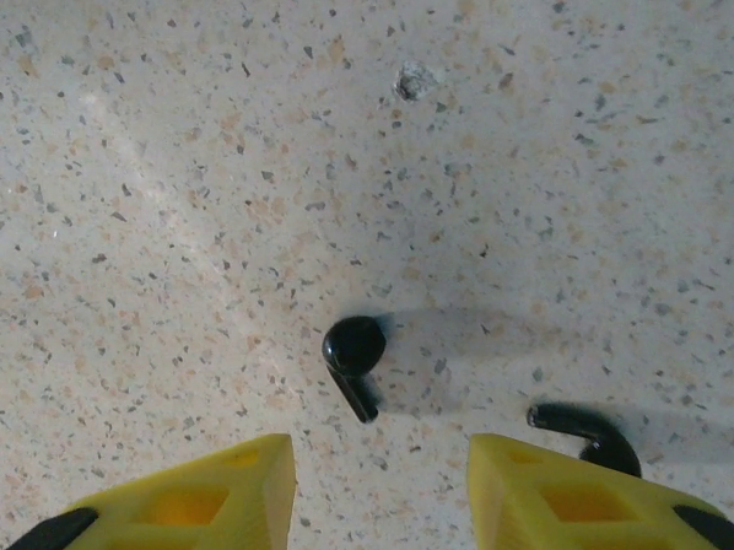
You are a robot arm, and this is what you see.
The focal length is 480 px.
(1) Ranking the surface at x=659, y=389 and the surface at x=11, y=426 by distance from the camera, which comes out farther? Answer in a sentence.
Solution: Comparing how far the surface at x=659, y=389 and the surface at x=11, y=426 are from the camera, the farther is the surface at x=11, y=426.
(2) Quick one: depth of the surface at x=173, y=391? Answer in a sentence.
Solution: The z-distance from the camera to the surface at x=173, y=391 is 14.4 cm.
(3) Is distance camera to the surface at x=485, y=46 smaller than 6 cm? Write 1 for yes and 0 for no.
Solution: 0
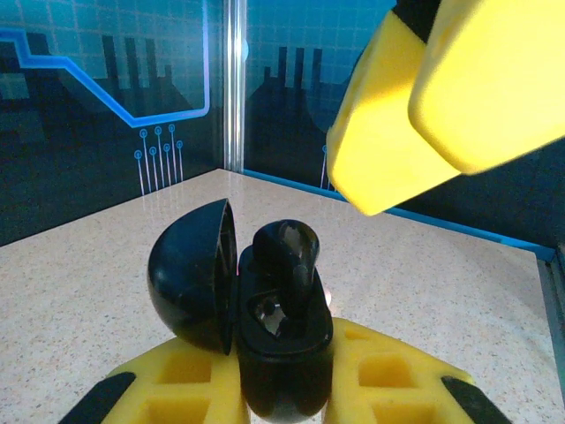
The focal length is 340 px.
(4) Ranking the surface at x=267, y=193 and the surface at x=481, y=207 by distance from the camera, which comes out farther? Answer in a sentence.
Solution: Comparing how far the surface at x=267, y=193 and the surface at x=481, y=207 are from the camera, the farther is the surface at x=267, y=193.
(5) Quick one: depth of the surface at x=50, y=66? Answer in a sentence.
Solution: The z-distance from the camera to the surface at x=50, y=66 is 50.9 cm.
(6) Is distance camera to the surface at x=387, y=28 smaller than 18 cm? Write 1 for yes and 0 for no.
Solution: 1
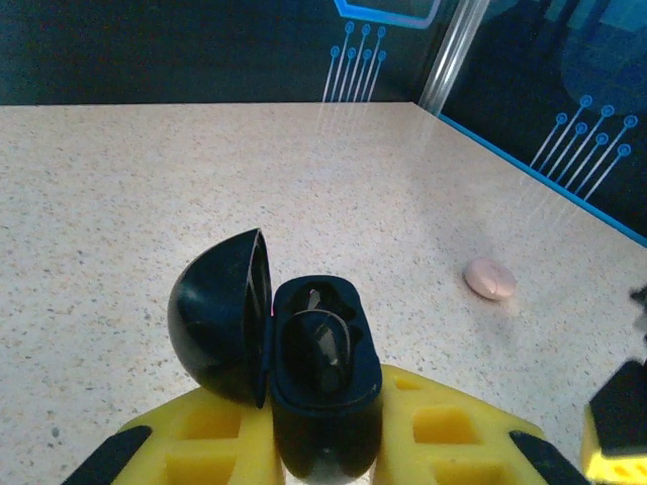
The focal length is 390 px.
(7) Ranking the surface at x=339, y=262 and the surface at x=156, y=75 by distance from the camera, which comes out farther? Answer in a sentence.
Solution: Comparing how far the surface at x=339, y=262 and the surface at x=156, y=75 are from the camera, the farther is the surface at x=156, y=75.
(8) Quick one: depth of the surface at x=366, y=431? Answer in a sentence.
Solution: The z-distance from the camera to the surface at x=366, y=431 is 6.5 cm.
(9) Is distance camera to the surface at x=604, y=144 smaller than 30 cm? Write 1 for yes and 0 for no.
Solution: 0
